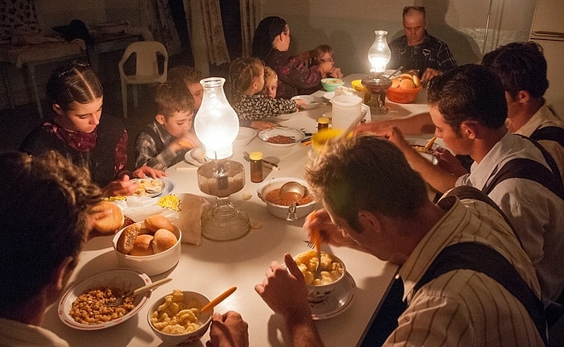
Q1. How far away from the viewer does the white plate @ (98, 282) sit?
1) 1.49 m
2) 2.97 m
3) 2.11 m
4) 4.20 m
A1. 1) 1.49 m

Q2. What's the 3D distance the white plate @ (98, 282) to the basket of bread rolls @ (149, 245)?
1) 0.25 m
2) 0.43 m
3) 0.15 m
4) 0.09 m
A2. 3) 0.15 m

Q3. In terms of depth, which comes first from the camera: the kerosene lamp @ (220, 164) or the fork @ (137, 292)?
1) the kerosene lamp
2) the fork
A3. 2) the fork

